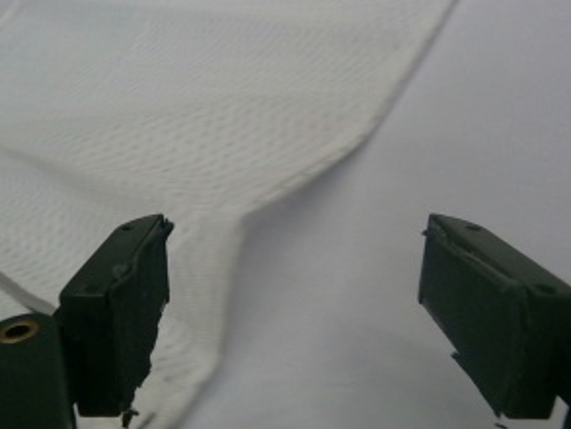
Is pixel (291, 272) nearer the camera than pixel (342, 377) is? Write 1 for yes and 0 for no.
0
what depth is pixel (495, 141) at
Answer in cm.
18.3 cm
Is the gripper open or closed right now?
The gripper is open, with a wide gap between its two fingers.
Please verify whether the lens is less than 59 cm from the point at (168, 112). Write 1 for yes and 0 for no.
1
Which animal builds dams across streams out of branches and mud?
Beavers build dams from branches and mud.
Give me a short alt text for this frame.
Wrist camera view of two dark gripper fingers over a textured white cloth on a pale surface.
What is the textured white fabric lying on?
It's lying on a smooth, pale white or greyish surface.
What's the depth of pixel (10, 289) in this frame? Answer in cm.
19.9 cm
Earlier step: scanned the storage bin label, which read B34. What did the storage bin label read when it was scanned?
The storage bin label read B34.
